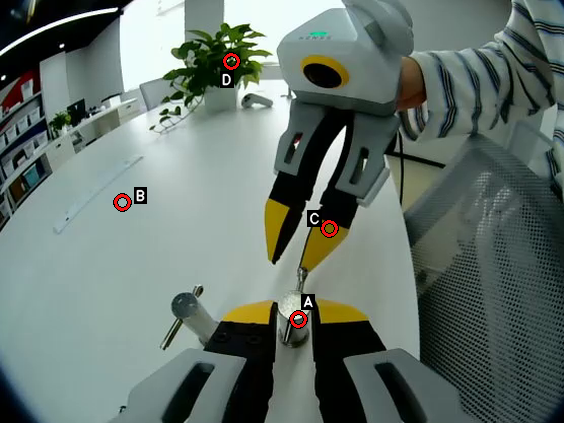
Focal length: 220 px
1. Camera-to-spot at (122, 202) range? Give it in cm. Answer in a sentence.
It's roughly 31.2 cm from the lens.
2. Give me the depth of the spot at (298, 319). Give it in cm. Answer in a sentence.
The depth is 11.4 cm.
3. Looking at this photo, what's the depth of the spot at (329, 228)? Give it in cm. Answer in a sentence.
It's roughly 14.3 cm from the lens.
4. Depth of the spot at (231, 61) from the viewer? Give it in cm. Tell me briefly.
Estimated at 65.9 cm.
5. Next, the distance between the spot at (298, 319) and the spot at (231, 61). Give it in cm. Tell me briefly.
86.1 cm
